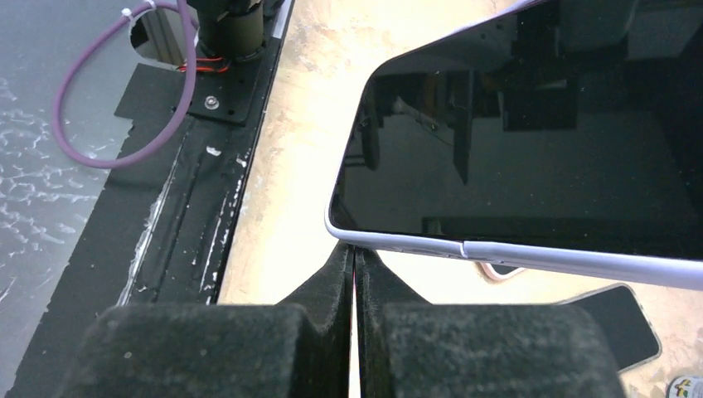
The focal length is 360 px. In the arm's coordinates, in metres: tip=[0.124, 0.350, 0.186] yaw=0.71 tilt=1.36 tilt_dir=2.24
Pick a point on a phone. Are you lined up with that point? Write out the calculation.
Phone: at (539, 142)
Going straight down, the gripper lands at: (354, 241)
Gap right in the image ≈ 0.033 m
Gap up in the image ≈ 0.002 m
Image right, in the arm's axes = (cos(yaw), sin(yaw)) = (cos(0.71), sin(0.71)) = (0.758, 0.652)
Image up, in the arm's axes = (-sin(yaw), cos(yaw)) = (-0.652, 0.758)
Move = gap right × image right + gap up × image up = 0.033 × (0.758, 0.652) + 0.002 × (-0.652, 0.758) = (0.024, 0.023) m
Goal = tip + move = (0.124, 0.350) + (0.024, 0.023) = (0.148, 0.373) m
Distance to move = √(0.024² + 0.023²) = 0.033 m
Lined up (within 0.02 m)? 0.033 ≥ 0.02, so no
